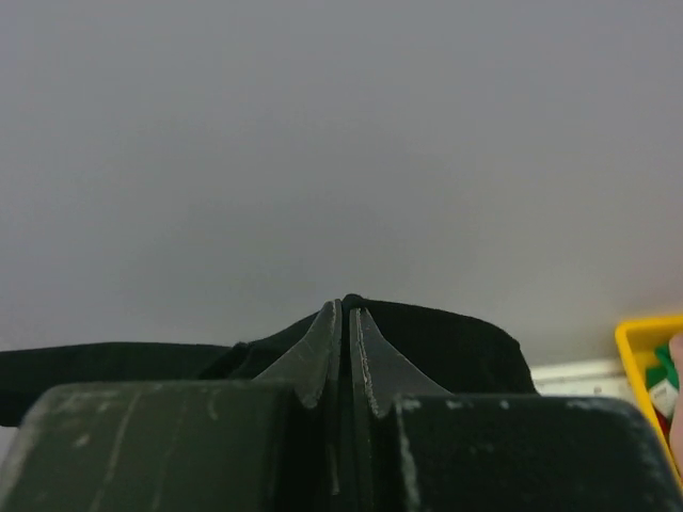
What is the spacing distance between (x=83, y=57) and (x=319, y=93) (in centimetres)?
19.0

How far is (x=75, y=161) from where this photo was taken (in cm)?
40.9

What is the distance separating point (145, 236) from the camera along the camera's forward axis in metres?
0.481

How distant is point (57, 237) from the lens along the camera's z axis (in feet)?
1.630

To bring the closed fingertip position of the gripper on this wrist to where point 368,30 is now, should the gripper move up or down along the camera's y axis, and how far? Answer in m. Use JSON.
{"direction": "up", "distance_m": 0.183}

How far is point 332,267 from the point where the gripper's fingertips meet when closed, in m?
0.342

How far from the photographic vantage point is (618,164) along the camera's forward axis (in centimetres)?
35.7

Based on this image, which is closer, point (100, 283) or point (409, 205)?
point (409, 205)

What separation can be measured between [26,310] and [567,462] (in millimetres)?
797

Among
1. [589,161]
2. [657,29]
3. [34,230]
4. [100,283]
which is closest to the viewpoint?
[657,29]

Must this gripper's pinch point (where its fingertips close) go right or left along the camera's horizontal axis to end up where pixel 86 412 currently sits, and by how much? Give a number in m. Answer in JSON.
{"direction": "left", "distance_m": 0.019}

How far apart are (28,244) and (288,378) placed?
580 mm

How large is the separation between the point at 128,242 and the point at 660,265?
0.595 meters

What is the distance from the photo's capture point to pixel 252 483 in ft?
0.101

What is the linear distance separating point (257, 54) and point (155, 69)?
0.087 metres

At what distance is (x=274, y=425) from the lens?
0.035m

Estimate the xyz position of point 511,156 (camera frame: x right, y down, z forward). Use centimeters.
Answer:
(14.0, -9.2, 36.1)

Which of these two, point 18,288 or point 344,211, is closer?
point 344,211

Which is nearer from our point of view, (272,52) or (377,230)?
(272,52)

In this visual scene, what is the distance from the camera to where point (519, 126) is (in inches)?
13.37

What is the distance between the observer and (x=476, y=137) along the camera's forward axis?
351 mm

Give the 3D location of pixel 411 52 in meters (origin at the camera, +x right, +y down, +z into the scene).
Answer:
(0.045, -0.153, 0.305)

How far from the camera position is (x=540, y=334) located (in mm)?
560

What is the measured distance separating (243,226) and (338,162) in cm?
13.7

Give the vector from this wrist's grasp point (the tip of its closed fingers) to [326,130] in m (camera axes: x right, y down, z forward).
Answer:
(-0.019, -0.131, 0.210)

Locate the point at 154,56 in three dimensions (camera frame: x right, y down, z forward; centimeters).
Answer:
(-15.3, -16.1, 32.4)

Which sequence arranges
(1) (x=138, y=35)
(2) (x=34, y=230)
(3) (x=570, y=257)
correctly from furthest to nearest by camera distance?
(2) (x=34, y=230) → (3) (x=570, y=257) → (1) (x=138, y=35)
